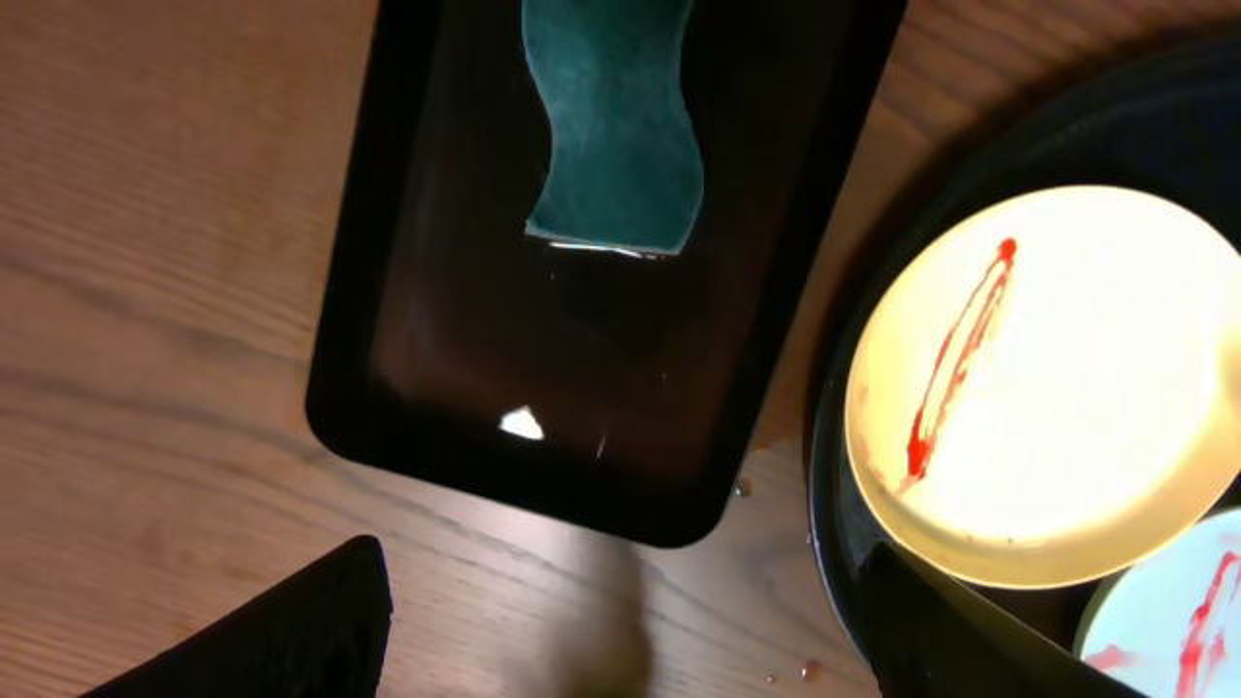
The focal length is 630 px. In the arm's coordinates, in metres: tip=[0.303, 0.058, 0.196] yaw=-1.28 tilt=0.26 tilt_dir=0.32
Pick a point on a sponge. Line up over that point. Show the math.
Sponge: at (611, 117)
Going straight down, the gripper lands at: (625, 335)
Gap right in the picture ≈ -0.007 m
Gap up in the picture ≈ 0.095 m
Picture right, in the arm's axes = (cos(yaw), sin(yaw)) = (cos(-1.28), sin(-1.28)) = (0.287, -0.958)
Picture up, in the arm's axes = (-sin(yaw), cos(yaw)) = (0.958, 0.287)
Move = gap right × picture right + gap up × picture up = -0.007 × (0.287, -0.958) + 0.095 × (0.958, 0.287) = (0.089, 0.034) m
New position = tip + move = (0.303, 0.058) + (0.089, 0.034) = (0.392, 0.092) m
Distance to move = √(0.089² + 0.034²) = 0.095 m
Lined up to begin with (within 0.02 m)? 0.095 ≥ 0.02, so no
